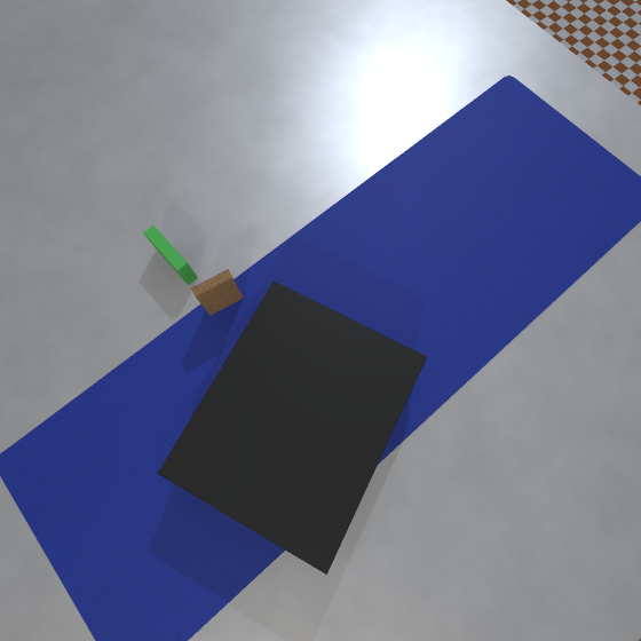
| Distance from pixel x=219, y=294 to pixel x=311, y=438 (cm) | 14.9 |
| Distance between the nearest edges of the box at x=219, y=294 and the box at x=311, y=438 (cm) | 3.2 |
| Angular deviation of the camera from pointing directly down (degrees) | 18 |
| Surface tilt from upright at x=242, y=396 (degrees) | 90 |
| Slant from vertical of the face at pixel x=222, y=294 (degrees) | 0 |
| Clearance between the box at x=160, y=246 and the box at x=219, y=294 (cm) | 3.0 |
